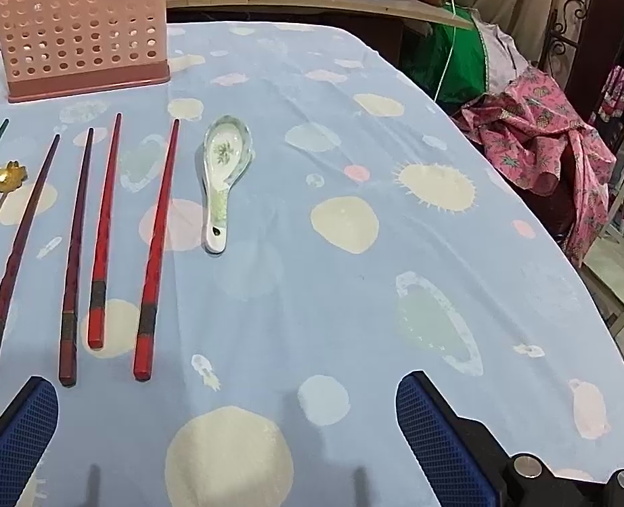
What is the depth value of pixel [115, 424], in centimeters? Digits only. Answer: 15.4
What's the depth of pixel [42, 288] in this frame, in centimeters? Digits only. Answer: 19.6
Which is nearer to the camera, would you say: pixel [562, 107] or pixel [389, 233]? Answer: pixel [389, 233]
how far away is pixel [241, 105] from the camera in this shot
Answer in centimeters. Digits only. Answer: 36.9
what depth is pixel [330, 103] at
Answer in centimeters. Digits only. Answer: 39.6
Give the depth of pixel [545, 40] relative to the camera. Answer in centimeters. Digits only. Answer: 109.0
